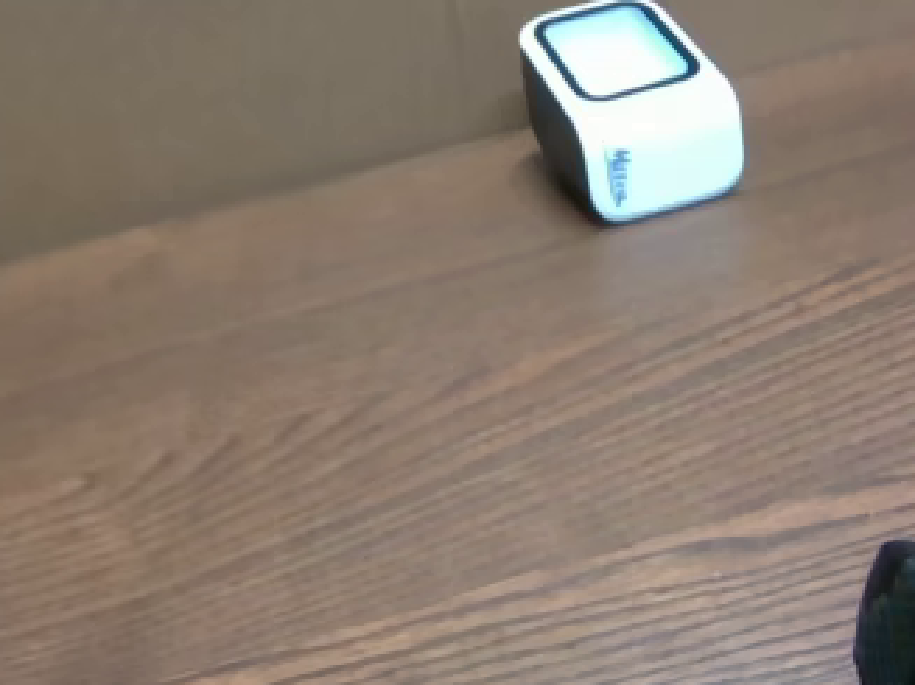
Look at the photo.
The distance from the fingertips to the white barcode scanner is 0.441 metres.
